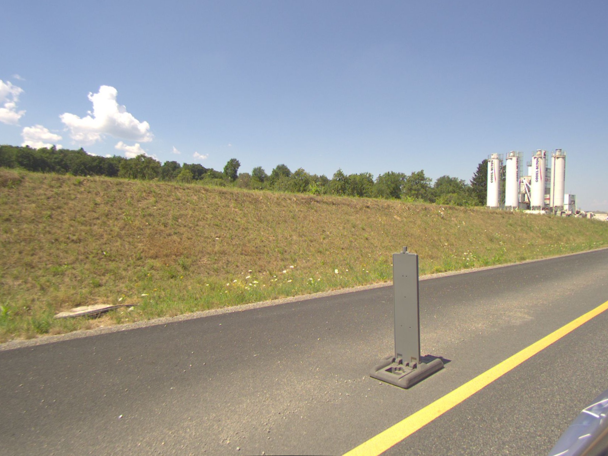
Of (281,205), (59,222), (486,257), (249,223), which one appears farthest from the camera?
(486,257)

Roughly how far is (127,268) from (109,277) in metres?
0.60

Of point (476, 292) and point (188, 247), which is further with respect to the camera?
point (188, 247)

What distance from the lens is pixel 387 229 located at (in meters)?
18.7

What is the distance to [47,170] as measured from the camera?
432 inches

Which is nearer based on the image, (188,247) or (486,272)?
(188,247)

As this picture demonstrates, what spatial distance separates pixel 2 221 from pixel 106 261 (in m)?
2.58

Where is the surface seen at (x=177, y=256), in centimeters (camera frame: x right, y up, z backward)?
(-361, -77, -1061)

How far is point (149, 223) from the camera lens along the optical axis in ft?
36.8

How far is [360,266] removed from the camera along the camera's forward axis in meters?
14.1

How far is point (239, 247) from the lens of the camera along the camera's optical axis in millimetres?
12184

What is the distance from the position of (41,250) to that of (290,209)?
9.41 metres

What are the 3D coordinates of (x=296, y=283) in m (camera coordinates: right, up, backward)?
(-0.22, -1.51, -10.78)

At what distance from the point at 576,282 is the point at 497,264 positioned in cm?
557

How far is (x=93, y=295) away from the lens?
8099 millimetres

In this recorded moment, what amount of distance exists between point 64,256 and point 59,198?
7.82ft

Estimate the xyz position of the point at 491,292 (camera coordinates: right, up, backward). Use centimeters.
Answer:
(426, -140, -876)

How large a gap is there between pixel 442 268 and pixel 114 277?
11.0 metres

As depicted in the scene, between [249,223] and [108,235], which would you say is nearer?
[108,235]

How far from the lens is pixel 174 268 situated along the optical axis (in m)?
9.98

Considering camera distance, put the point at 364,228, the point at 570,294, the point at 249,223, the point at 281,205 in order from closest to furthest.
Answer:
1. the point at 570,294
2. the point at 249,223
3. the point at 281,205
4. the point at 364,228

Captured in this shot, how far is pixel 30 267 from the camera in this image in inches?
325

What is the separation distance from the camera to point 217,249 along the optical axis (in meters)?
11.6
